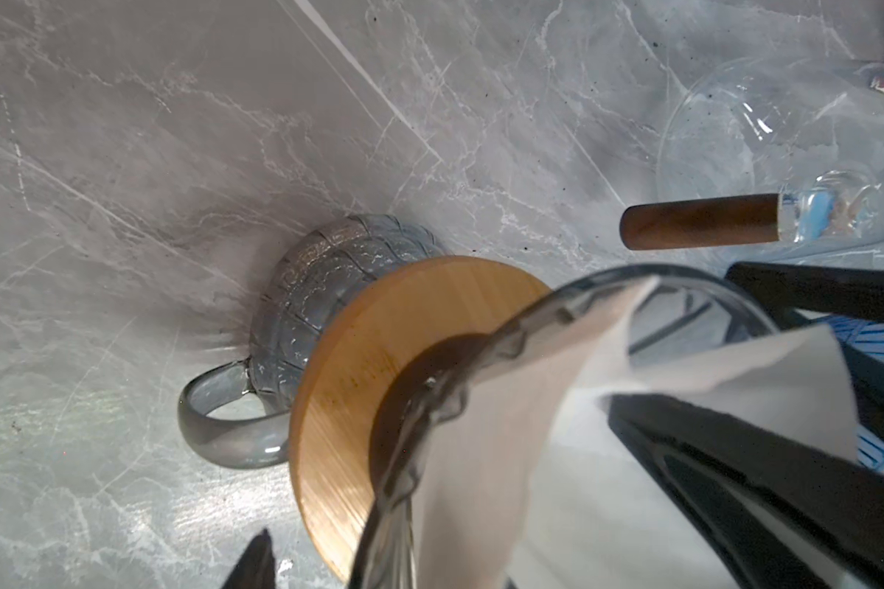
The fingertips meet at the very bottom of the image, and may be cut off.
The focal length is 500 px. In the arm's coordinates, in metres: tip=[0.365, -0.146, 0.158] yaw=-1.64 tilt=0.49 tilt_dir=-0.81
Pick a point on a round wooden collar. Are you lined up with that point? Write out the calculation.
Round wooden collar: pixel (352, 381)
Where the gripper would land: (313, 469)
Gap right in the picture ≈ 0.011 m
Gap up in the picture ≈ 0.021 m
Picture right, in the arm's axes = (cos(yaw), sin(yaw)) = (cos(-1.64), sin(-1.64)) = (-0.069, -0.998)
Picture up, in the arm's axes = (-sin(yaw), cos(yaw)) = (0.998, -0.069)
Move = gap right * picture right + gap up * picture up = 0.011 * (-0.069, -0.998) + 0.021 * (0.998, -0.069) = (0.020, -0.012) m
New position = tip + move = (0.365, -0.146) + (0.020, -0.012) = (0.385, -0.158) m
Distance to move = sqrt(0.020^2 + (-0.012)^2) = 0.023 m
Lined up (within 0.02 m)? 0.023 >= 0.02, so no
